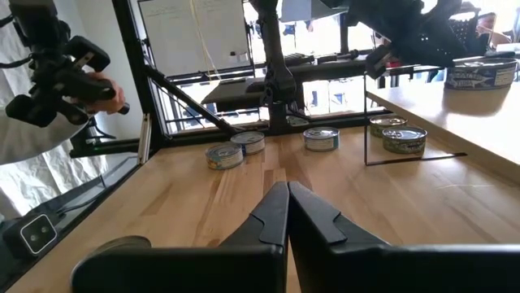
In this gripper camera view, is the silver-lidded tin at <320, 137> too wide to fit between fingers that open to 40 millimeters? yes
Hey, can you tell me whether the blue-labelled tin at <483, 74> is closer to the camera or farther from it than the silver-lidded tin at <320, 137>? closer
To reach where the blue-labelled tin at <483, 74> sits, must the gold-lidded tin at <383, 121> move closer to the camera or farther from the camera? closer
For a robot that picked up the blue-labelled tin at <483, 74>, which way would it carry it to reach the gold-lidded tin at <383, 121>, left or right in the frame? left
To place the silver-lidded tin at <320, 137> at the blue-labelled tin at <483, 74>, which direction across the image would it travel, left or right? right
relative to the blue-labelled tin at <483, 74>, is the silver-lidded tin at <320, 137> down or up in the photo down
